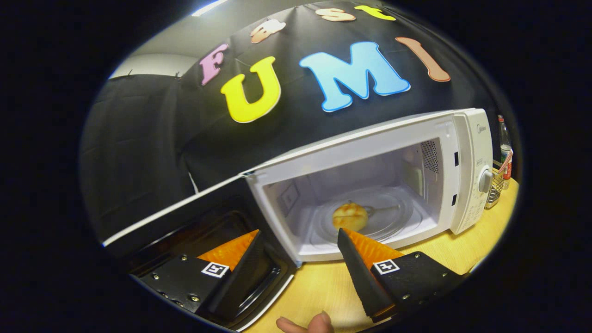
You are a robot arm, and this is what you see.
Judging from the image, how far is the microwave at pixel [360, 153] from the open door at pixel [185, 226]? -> 18.5 cm
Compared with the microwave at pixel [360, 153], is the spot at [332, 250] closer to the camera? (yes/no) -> no
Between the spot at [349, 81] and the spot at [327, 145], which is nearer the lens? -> the spot at [327, 145]
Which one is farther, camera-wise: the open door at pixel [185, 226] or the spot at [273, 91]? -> the spot at [273, 91]
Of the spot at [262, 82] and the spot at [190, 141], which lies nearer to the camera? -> the spot at [262, 82]
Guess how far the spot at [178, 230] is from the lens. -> 9.5 cm
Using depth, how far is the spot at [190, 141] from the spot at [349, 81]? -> 86.0 cm
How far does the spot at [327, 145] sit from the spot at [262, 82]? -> 56.5 cm
